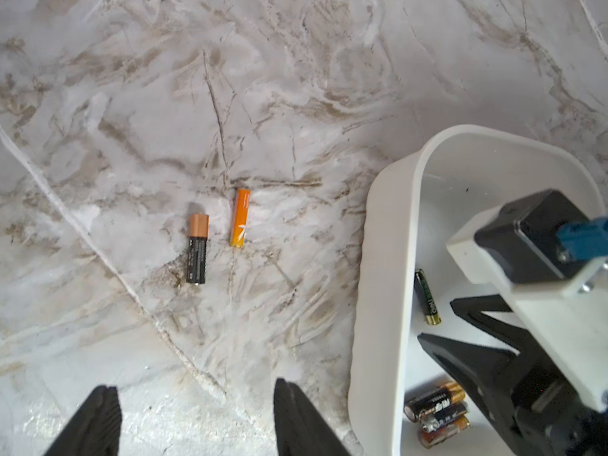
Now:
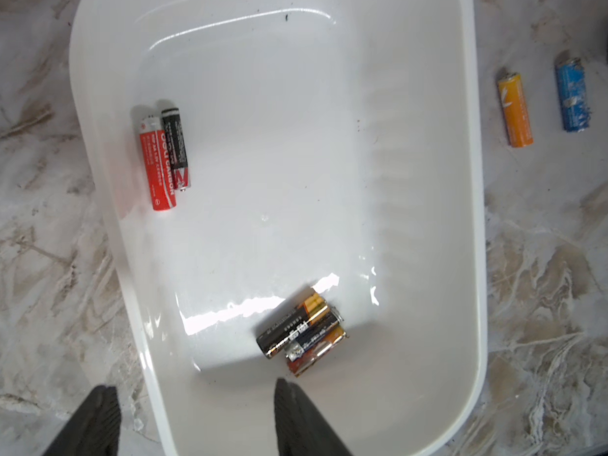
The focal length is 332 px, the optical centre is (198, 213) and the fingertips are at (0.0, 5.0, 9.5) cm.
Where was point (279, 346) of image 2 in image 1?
[425, 413]
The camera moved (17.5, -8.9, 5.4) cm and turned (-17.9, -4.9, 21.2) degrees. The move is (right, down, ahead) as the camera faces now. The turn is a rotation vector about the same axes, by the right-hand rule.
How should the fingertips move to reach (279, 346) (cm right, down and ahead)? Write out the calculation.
Match in image 1: (425, 413)
Lens distortion: small
With the camera's turn undone = (425, 413) rotated by (17.9, 4.9, -21.2) degrees = (484, 208)
Parallax in x = 484 - 279 = 205 px
Pixels from centre = 484 - 198 = 286 px
Depth = (focal length * move right - pixels from centre * move ahead) / parallax = (332 * 17.5 - 286 * 5.4) / 205 = (5810 - 1544.4) / 205 = 4265.6 / 205 = 20.8 cm
Right of the camera: about 5.1 cm
Down from the camera: about 7.8 cm
From the fingertips = (right, down, depth) - fingertips = (5.1, 7.8, 20.8) - (0.0, 5.0, 9.5) = (5.1, 2.8, 11.3) cm
Would closing now pinch that exact spot? no
